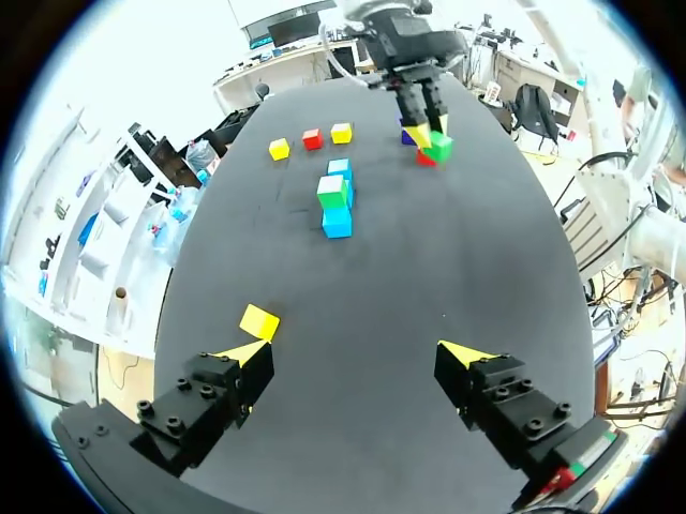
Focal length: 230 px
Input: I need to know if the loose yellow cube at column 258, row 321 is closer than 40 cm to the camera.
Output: Yes
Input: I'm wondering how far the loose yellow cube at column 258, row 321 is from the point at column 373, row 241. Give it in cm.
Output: 16.7
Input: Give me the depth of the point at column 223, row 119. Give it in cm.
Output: 215.4
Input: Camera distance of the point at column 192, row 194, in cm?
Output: 112.6
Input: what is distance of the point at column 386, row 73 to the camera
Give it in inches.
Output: 7.5
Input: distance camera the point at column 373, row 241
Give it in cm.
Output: 28.1
